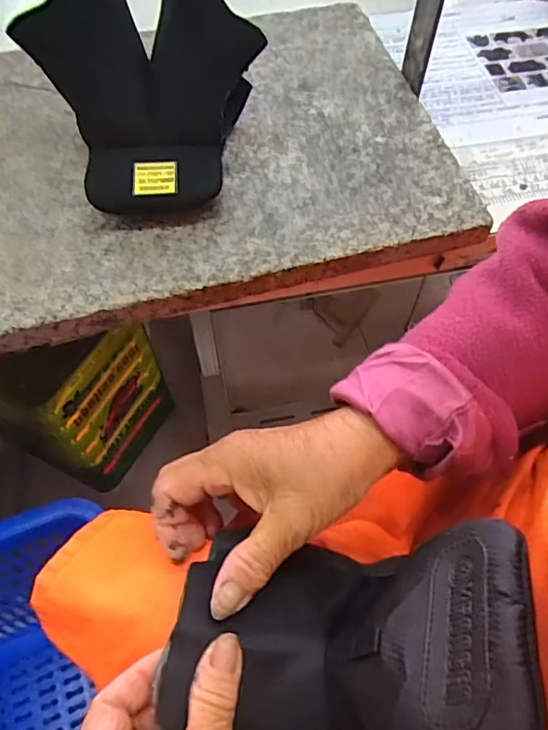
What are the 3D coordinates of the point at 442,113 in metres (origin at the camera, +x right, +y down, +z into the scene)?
(0.154, -0.229, 0.490)

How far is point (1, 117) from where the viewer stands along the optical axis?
0.45 m

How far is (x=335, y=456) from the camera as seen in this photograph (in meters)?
0.26

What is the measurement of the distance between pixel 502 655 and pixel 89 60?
431 millimetres

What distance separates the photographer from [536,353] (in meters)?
0.27

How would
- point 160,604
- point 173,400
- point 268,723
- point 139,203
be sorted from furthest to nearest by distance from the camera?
point 173,400, point 139,203, point 160,604, point 268,723

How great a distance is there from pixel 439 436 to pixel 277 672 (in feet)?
0.45

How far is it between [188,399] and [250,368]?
143 mm

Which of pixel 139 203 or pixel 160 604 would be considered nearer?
pixel 160 604

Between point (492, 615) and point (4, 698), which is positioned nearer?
point (492, 615)

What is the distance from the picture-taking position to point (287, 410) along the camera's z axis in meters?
1.05

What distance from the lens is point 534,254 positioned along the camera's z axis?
287mm

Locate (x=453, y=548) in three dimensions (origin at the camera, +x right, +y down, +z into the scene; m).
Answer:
(0.078, 0.080, 0.234)

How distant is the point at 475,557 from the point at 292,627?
10.2cm

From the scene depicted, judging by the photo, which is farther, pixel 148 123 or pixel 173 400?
pixel 173 400

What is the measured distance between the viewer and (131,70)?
0.41 metres

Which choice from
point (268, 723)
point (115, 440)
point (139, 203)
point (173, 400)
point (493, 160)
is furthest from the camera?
point (173, 400)

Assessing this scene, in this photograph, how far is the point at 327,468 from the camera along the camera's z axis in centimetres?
26.1

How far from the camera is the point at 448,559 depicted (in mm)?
232

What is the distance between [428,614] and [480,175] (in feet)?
1.19

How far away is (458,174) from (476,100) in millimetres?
137

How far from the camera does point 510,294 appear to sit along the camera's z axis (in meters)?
0.29

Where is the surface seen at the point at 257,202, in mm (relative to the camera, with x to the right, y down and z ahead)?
(-12, -118, 394)
